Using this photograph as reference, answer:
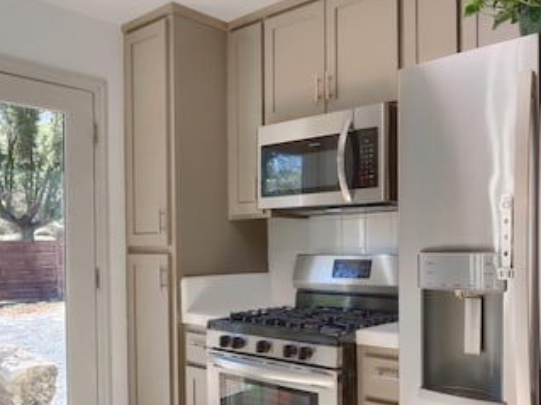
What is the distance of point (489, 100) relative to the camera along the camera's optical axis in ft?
4.87

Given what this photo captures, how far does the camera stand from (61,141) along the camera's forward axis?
295cm

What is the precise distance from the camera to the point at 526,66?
4.67 feet

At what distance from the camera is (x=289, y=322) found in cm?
227

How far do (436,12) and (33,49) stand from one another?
72.9 inches

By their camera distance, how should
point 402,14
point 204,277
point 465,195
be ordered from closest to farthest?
point 465,195 → point 402,14 → point 204,277

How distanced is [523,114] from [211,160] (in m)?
1.85

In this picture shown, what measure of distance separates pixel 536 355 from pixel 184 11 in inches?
90.9

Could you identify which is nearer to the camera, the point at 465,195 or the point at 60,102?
the point at 465,195

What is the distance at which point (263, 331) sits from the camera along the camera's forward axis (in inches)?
89.2

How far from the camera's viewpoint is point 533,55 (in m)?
1.41

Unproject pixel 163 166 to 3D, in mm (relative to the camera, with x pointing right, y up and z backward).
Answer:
(-507, 164, -2907)

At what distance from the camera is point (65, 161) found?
2.94 meters

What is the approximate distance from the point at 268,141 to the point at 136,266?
0.99m

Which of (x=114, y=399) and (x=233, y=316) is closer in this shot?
(x=233, y=316)

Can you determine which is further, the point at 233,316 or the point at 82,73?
the point at 82,73

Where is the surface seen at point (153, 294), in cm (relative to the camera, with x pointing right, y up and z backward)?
(-57, -46, -292)

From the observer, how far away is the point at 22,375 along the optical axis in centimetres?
276

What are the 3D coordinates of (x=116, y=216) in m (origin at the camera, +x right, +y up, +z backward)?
(-0.78, -0.08, -3.09)

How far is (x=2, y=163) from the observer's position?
109 inches

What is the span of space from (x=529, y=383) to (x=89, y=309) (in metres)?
2.25

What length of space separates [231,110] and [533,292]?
2028 millimetres

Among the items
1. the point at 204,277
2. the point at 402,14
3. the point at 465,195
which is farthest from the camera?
the point at 204,277
